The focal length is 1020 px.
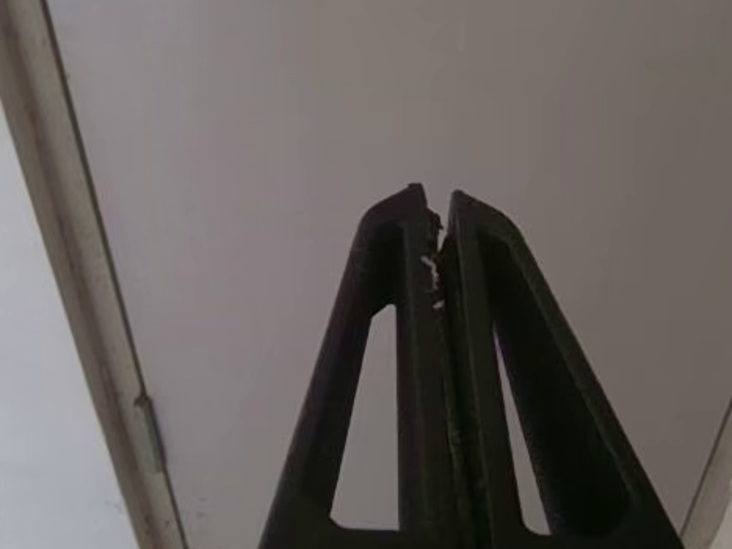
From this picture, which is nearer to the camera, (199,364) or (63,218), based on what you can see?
(63,218)

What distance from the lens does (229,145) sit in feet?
2.27

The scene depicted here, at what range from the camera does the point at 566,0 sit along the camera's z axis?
23.79 inches

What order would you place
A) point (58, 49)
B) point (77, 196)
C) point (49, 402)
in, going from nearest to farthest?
point (58, 49) → point (77, 196) → point (49, 402)

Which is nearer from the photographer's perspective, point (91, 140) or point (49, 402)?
point (91, 140)

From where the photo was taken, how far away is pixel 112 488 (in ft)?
3.10

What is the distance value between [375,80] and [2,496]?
0.58 meters

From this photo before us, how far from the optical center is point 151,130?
2.258 feet

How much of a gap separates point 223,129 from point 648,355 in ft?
1.26

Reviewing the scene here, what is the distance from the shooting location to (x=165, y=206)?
0.74 metres

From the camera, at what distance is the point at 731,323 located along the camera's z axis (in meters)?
0.79

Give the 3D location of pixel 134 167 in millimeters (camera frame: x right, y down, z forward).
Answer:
(-162, -77, 712)

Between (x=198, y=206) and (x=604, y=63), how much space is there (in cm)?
29.8

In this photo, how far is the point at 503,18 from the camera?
0.61 metres

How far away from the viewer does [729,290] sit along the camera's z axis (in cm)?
76.2

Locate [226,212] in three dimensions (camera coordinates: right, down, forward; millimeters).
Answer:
(-100, -46, 737)

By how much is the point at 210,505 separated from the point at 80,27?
541 millimetres

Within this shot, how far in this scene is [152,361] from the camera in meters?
0.86

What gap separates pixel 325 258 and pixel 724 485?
17.37 inches

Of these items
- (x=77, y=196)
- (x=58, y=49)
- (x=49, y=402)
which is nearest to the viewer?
(x=58, y=49)

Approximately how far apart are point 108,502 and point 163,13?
0.52 meters

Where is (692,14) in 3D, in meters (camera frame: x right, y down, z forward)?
(0.193, -0.155, 0.605)
